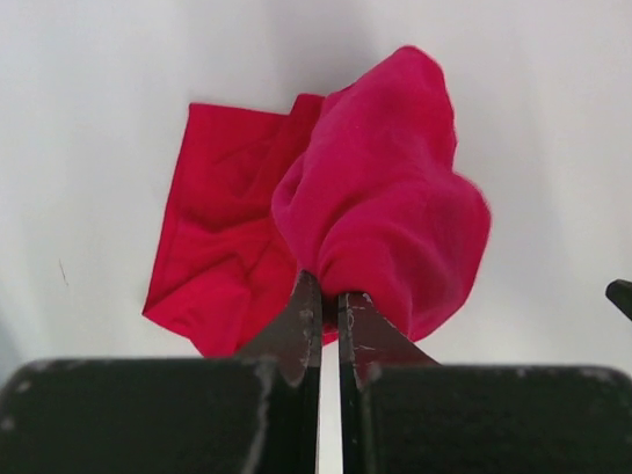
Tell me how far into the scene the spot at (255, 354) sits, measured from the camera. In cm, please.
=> 8.1 cm
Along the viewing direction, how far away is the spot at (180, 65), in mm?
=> 404 mm
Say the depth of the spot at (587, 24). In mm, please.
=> 382 mm
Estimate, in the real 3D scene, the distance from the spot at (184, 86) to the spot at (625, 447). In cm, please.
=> 42.7 cm
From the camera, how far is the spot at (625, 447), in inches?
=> 1.2 in
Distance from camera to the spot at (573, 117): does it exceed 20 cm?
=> yes
